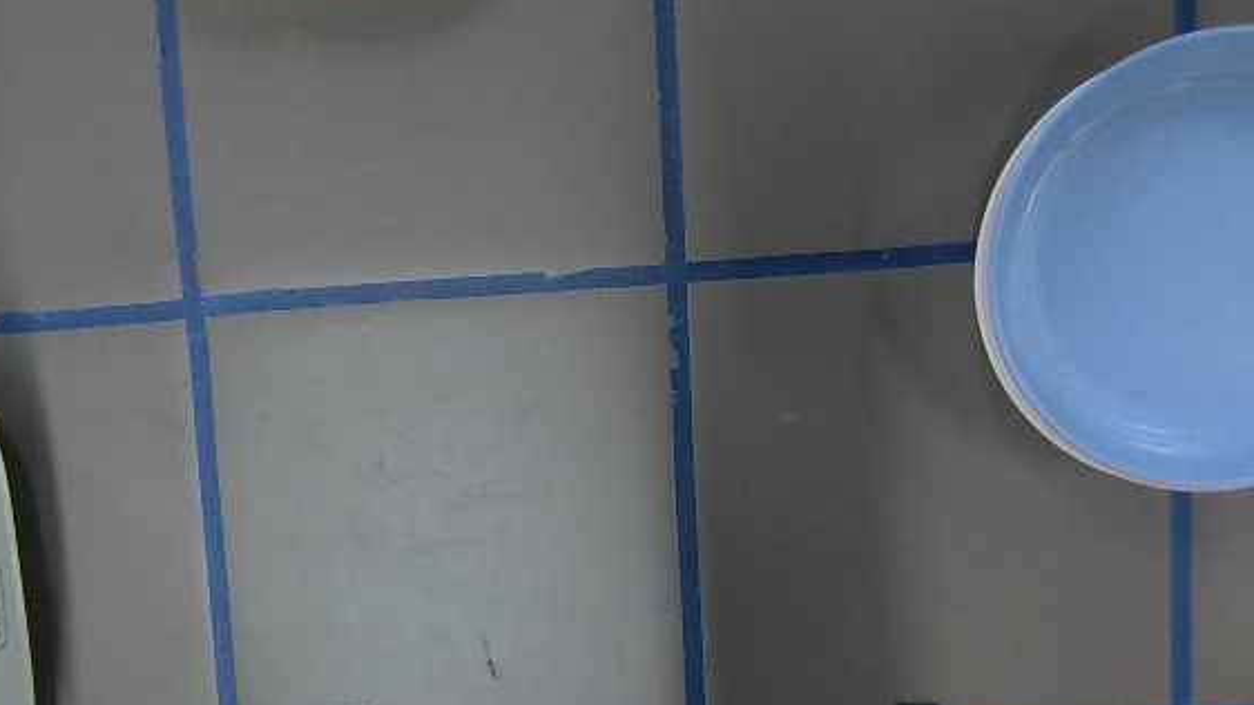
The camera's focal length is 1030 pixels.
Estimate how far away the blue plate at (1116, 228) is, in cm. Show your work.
Actual size ≈ 18.3 cm
Opposite edges: (1114, 68), (1114, 471)
Size in the image = 471 − 68 = 403 px
Depth = focal length × actual size / size in the image = 1030 × 18.3 / 403 = 46.8 cm
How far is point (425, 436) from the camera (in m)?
0.517
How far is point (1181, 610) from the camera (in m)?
0.509
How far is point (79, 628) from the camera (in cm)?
53.7
